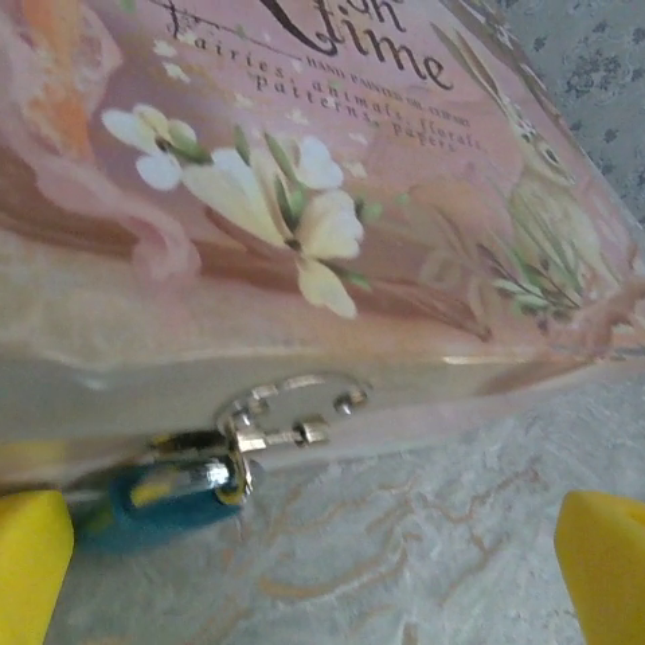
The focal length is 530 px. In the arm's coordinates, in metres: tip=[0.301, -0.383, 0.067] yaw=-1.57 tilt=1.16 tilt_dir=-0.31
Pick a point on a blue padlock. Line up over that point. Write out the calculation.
Blue padlock: at (157, 504)
Spot straight below the gripper: (199, 566)
Offset right in the picture ≈ -0.025 m
Offset up in the picture ≈ 0.001 m
Picture right, in the arm's axes = (cos(yaw), sin(yaw)) = (cos(-1.57), sin(-1.57)) = (0.001, -1.000)
Picture up, in the arm's axes = (-sin(yaw), cos(yaw)) = (1.000, 0.001)
Move = offset right × picture right + offset up × picture up = -0.025 × (0.001, -1.000) + 0.001 × (1.000, 0.001) = (0.001, 0.025) m
Goal = tip + move = (0.301, -0.383) + (0.001, 0.025) = (0.302, -0.358) m
Length of the move = √(0.001² + 0.025²) = 0.025 m
Lined up before the move (within 0.02 m)? 0.025 ≥ 0.02, so no
